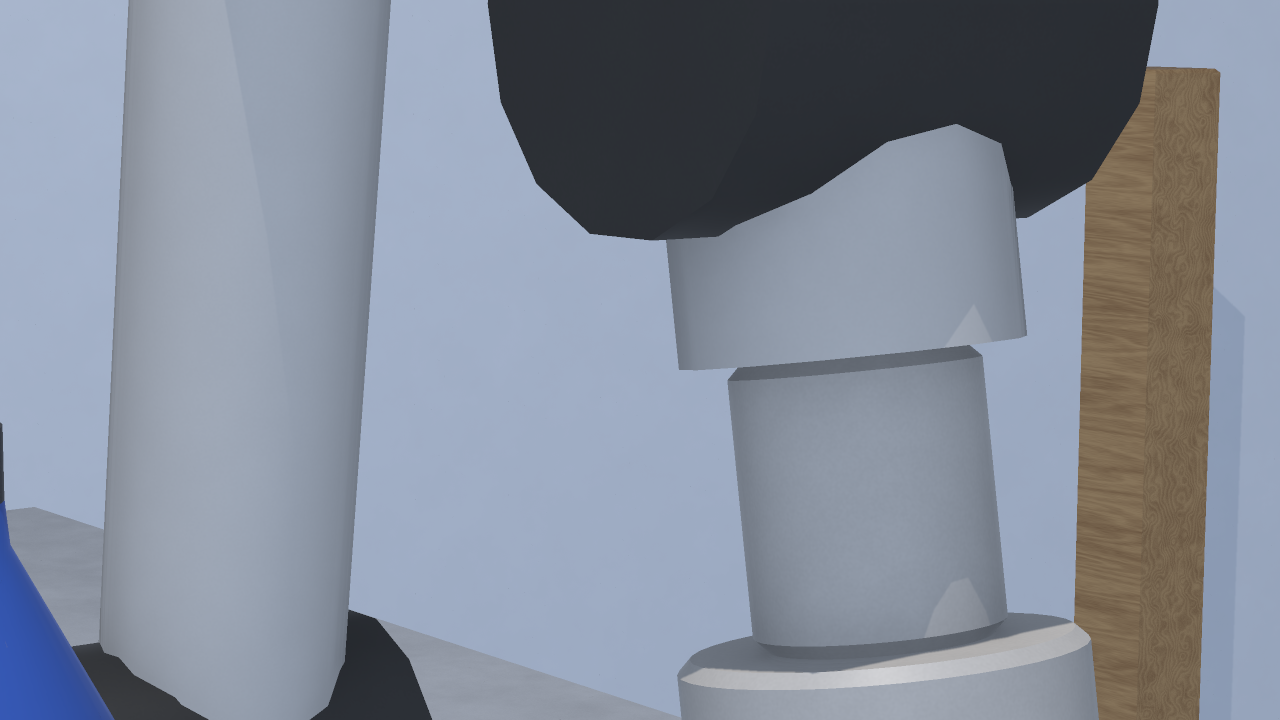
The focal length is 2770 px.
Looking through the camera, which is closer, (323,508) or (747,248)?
(747,248)

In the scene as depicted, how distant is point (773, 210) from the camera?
1.716ft

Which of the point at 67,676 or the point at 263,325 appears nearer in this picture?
the point at 67,676

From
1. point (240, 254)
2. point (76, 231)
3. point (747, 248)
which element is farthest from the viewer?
point (76, 231)

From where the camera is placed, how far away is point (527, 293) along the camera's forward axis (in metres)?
2.931

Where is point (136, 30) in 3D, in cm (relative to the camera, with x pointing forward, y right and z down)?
(73.0, -13.3, -8.7)

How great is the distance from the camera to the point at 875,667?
0.519 meters

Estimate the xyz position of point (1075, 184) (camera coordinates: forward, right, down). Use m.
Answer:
(0.564, 0.089, -0.036)

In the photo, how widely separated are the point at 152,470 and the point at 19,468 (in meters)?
2.116

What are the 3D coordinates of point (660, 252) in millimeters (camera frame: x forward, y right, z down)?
(2967, 22, -115)

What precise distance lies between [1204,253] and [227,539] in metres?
2.167

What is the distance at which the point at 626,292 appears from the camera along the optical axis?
2.962 m

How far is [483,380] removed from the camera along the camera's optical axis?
2.929 meters

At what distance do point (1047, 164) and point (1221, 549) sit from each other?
273.1cm

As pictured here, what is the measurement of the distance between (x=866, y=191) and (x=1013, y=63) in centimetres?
3.9

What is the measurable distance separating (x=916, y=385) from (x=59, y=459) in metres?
2.373

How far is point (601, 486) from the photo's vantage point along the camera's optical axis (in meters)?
2.982

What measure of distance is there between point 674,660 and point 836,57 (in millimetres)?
2559

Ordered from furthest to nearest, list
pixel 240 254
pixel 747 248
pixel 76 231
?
pixel 76 231 → pixel 240 254 → pixel 747 248

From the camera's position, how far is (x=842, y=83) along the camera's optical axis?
50.4 cm

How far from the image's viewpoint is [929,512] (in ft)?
1.744

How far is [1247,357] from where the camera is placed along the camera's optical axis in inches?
125.31
